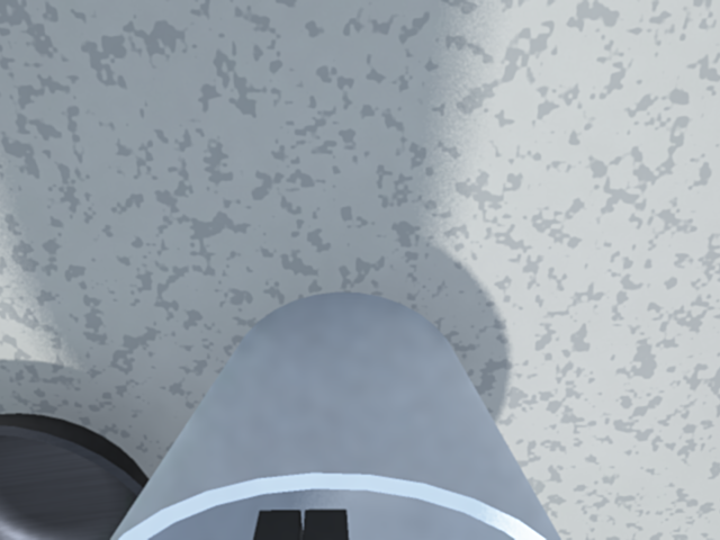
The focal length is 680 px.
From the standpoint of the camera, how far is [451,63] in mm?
146

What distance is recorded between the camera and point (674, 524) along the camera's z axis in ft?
0.685

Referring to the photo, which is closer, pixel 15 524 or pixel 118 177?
pixel 118 177

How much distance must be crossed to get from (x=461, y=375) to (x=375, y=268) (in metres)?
0.034

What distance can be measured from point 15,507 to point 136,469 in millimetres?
55

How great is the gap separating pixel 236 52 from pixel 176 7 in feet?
0.049

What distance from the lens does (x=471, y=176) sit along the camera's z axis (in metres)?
0.157

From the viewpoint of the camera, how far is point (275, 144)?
0.154 metres

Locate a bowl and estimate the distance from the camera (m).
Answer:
[5, 483], 0.196 m

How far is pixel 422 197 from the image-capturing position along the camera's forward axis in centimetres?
16.0

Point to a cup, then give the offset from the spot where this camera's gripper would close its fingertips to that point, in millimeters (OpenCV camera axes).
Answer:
(341,429), offset (8, -27, -28)

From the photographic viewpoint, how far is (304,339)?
5.71 inches

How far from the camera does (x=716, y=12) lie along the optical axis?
141 millimetres

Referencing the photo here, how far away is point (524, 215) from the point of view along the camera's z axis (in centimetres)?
16.2

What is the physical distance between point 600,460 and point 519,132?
0.334 ft

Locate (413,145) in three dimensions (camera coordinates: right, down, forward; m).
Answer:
(0.012, -0.028, 0.154)

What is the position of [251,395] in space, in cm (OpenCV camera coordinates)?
(-2.0, 2.3, 12.6)

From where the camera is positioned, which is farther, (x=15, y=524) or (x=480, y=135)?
(x=15, y=524)
